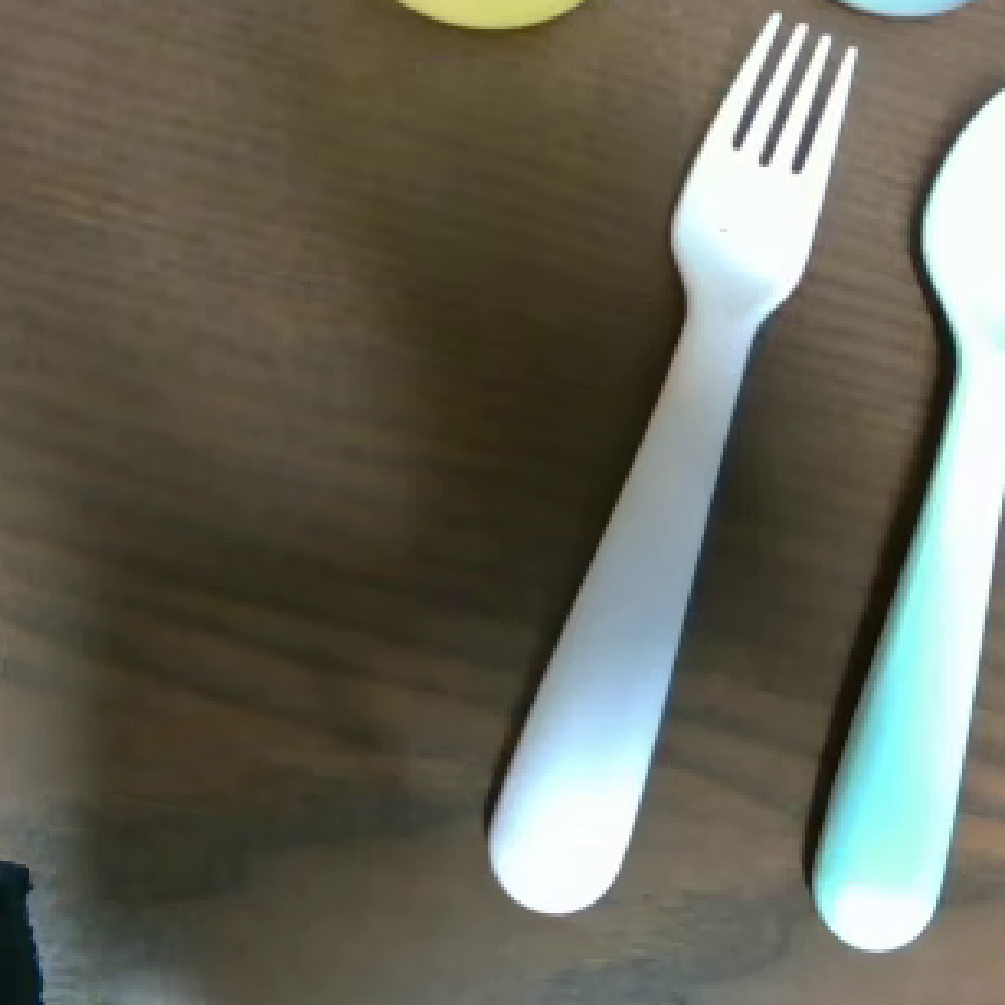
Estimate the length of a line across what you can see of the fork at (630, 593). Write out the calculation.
True size ~ 16.6 cm
Edges: (534, 909), (804, 30)
Size in the image = sqrt((804 - 534)**2 + (909 - 30)**2) = 920 px
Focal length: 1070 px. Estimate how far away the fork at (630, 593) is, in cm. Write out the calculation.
Depth = focal length * true size / size in the image = 1070 * 16.6 / 920 = 19.3 cm
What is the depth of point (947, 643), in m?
0.181
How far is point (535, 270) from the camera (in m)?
0.189
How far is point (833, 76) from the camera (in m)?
0.204
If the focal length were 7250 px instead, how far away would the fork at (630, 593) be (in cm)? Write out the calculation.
Depth = focal length * true size / size in the image = 7250 * 16.6 / 920 = 130.8 cm
